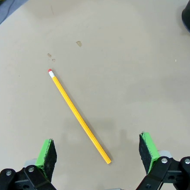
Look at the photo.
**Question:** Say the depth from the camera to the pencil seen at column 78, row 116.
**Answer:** 245 mm

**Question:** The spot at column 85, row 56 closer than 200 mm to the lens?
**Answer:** Nope

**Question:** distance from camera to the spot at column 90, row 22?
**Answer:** 267 mm

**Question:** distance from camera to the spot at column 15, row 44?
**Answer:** 284 mm

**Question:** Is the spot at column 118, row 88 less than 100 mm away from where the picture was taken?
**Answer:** Nope

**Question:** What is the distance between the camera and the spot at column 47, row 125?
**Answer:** 256 mm

